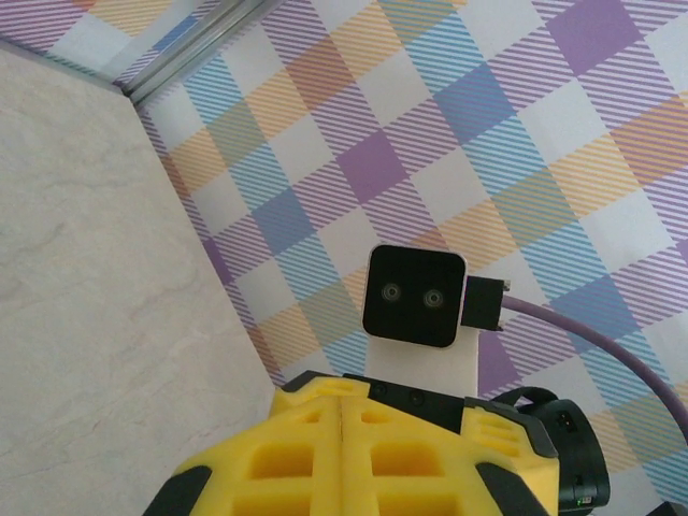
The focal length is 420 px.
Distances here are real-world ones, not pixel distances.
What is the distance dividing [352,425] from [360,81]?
0.67 meters

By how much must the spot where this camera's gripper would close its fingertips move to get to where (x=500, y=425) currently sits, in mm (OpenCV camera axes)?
(53, 19, 45)

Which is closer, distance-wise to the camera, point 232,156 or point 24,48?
point 24,48

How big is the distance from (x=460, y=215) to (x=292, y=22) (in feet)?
1.37

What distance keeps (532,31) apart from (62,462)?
2.440 ft

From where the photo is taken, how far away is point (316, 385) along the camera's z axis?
0.15m

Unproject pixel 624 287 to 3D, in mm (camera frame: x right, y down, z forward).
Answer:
(400, 39, 584)

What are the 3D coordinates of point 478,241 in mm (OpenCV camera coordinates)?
(212, -27, 633)

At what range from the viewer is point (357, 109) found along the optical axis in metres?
0.67

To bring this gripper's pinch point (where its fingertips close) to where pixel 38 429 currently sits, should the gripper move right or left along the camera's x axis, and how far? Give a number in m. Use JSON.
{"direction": "left", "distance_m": 0.246}

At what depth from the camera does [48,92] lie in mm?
544

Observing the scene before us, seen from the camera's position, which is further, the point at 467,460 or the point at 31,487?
the point at 31,487

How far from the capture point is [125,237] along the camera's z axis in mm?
539

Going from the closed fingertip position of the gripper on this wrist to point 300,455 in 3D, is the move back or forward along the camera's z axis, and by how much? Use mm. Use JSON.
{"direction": "back", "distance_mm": 22}

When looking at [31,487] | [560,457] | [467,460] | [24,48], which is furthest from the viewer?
[24,48]

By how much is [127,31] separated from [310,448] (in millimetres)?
753

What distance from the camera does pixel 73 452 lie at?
1.172 ft

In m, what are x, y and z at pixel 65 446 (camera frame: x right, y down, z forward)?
(-0.231, 0.158, 0.353)

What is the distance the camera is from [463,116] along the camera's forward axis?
0.62 m

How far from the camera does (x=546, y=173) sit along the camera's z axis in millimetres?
599

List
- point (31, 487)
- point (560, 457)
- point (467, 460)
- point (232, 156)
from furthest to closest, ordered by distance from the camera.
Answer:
point (232, 156), point (31, 487), point (560, 457), point (467, 460)

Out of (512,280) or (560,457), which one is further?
(512,280)

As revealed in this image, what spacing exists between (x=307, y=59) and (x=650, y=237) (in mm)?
571

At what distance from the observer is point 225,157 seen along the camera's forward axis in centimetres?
73.8

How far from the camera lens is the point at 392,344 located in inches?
7.58

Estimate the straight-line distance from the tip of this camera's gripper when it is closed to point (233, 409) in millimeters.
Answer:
515

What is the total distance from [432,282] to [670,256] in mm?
561
